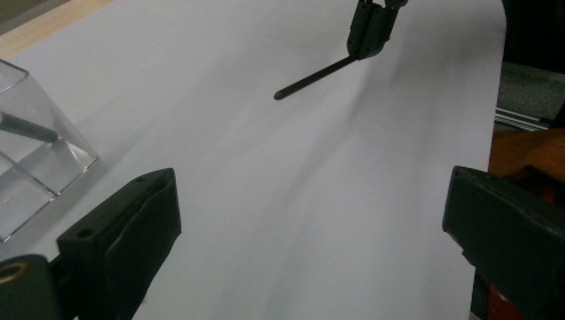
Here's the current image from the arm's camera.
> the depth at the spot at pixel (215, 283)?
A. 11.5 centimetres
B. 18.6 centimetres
B.
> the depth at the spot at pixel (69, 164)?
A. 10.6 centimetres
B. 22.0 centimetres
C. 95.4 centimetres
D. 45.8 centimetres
B.
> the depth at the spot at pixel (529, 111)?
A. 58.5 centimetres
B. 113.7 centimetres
B.
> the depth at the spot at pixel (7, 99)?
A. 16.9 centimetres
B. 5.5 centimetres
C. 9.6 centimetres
A.
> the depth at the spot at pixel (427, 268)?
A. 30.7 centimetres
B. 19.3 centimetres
B.
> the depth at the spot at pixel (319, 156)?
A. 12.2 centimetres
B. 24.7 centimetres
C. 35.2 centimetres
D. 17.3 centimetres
B.
